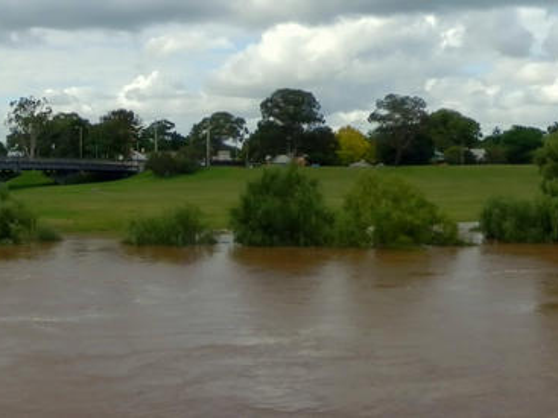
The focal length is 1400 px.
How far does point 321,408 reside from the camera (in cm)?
2287

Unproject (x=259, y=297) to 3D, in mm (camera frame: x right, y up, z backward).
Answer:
(-567, -2485, -39562)

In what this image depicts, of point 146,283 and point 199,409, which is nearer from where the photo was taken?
point 199,409

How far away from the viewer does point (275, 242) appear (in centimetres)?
5736

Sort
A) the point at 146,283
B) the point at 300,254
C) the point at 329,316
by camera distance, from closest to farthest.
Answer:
the point at 329,316, the point at 146,283, the point at 300,254

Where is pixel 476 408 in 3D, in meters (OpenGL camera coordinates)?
(3.19, -3.22, -22.92)

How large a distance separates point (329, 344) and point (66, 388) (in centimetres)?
715

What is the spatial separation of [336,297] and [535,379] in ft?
46.7

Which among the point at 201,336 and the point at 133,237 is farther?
the point at 133,237

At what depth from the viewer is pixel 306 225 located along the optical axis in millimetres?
57370

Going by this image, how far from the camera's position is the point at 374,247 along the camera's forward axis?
56.9 meters

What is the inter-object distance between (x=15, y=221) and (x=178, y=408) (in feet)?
129

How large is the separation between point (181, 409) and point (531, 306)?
53.7 feet

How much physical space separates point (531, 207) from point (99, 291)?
2357 cm

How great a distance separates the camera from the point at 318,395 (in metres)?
23.9

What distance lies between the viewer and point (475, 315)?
35.0m

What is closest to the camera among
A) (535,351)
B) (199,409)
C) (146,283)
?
(199,409)

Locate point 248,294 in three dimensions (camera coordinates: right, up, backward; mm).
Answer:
(-884, -2449, -40358)

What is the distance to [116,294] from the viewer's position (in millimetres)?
40766

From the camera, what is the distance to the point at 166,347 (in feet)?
97.3

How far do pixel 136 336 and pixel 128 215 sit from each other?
1804 inches

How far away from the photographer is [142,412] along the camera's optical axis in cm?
2258

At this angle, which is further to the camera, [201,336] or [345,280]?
[345,280]
